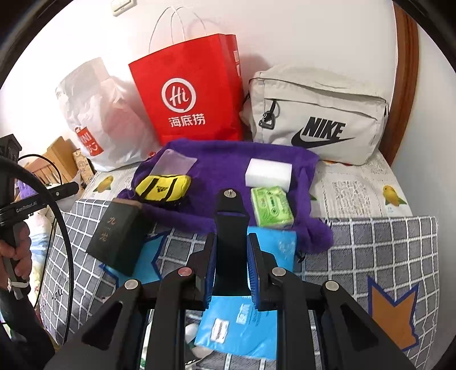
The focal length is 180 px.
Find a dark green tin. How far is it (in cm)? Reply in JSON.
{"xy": [117, 236], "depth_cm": 22.4}
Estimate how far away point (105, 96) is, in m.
0.290
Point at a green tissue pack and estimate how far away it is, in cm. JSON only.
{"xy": [272, 205], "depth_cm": 25.7}
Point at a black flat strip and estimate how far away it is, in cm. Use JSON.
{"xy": [229, 216], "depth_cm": 12.4}
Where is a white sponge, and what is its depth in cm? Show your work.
Location: (268, 172)
Endpoints: (245, 172), (291, 177)
Size in the image = √((291 - 245)² + (177 - 172)²) = 46 px
True size ≈ 8.1 cm
Distance from the camera = focal length · true size / size in the image = 180 · 8.1 / 46 = 31.7 cm
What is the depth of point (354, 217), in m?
0.241
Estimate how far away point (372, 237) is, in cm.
21.1
